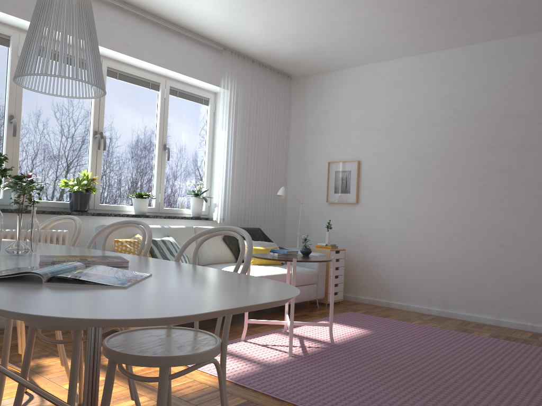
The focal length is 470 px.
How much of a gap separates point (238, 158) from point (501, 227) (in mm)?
2953

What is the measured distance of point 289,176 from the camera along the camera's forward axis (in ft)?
21.1

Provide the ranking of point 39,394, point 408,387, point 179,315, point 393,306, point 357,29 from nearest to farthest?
point 179,315
point 39,394
point 408,387
point 357,29
point 393,306

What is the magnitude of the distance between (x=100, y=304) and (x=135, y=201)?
3.90 metres

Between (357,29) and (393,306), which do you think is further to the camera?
(393,306)

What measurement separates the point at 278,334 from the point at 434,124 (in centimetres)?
296

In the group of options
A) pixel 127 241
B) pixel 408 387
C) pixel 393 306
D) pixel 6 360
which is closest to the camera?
pixel 6 360

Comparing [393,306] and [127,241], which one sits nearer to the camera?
[127,241]

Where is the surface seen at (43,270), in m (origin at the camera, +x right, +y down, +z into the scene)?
(-0.57, 0.15, 1.17)

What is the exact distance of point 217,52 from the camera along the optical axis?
5.38m

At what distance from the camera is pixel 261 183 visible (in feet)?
19.4

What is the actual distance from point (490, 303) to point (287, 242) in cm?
264

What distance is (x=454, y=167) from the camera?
16.5ft

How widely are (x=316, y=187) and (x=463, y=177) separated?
1871 mm

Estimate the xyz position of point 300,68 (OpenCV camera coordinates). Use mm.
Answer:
(378, -1837, 6031)

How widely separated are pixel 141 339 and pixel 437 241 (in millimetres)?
4144

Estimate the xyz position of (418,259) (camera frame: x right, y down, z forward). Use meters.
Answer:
(1.65, 0.54, 5.24)

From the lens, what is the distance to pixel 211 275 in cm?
146

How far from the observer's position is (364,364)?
314 centimetres

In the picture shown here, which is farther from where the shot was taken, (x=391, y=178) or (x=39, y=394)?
(x=391, y=178)

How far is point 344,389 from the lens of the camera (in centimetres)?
266

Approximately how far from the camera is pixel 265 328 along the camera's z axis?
4.08 m

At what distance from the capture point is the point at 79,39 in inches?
60.4
